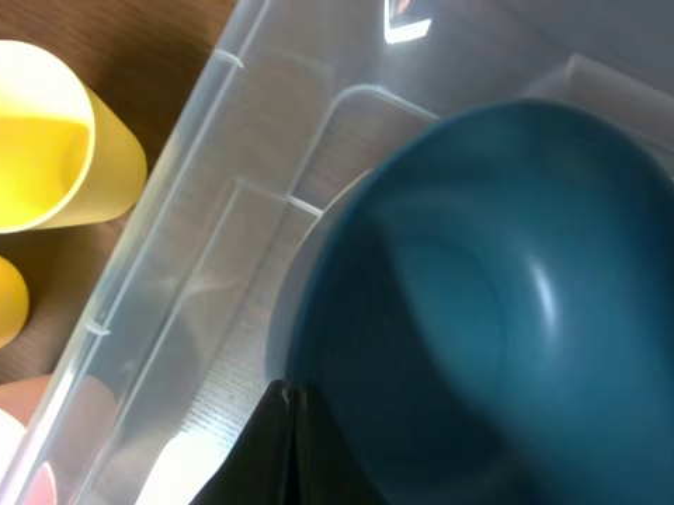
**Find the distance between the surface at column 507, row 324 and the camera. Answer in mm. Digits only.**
167

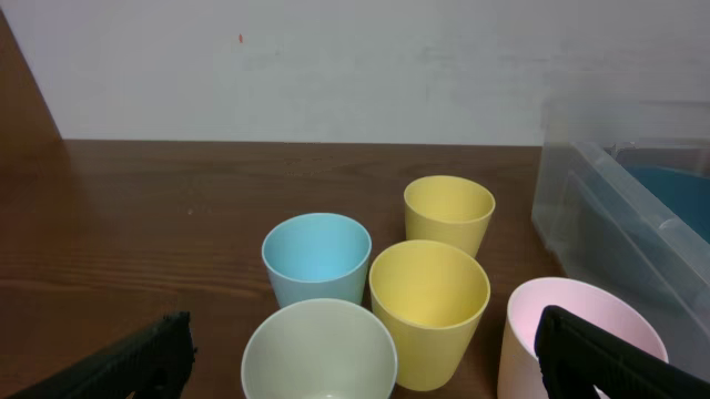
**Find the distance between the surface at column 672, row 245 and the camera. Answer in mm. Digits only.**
179

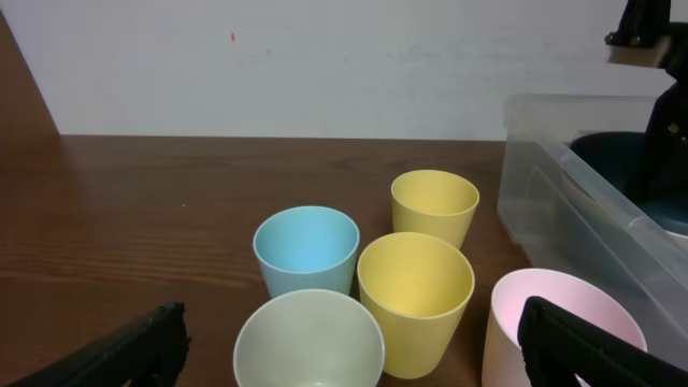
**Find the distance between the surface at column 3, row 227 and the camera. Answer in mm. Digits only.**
398

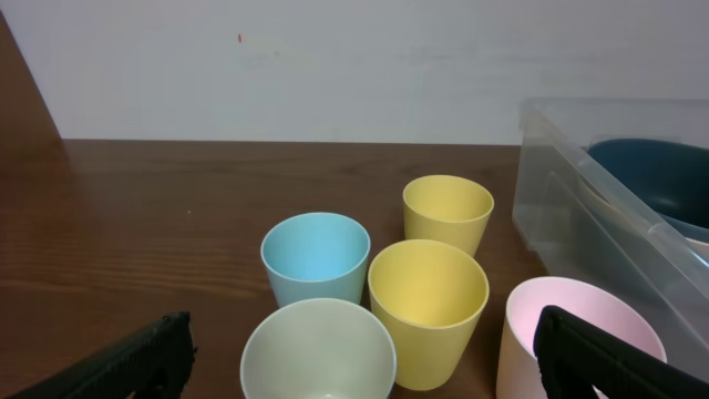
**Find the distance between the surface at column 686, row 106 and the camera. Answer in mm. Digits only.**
363

